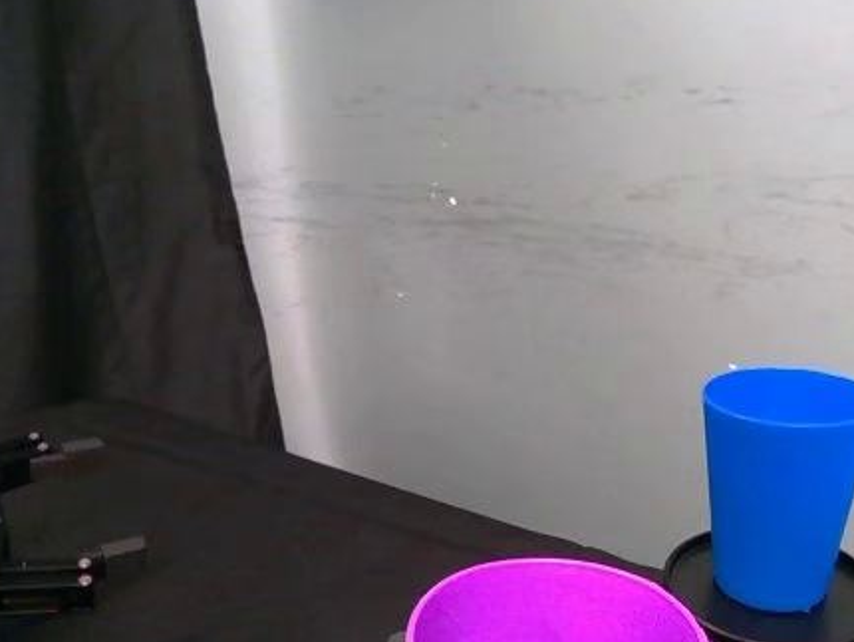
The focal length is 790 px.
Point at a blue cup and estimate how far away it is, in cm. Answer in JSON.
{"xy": [789, 432], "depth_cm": 26.2}
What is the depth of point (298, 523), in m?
0.57
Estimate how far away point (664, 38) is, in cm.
66.8
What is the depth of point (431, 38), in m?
0.80
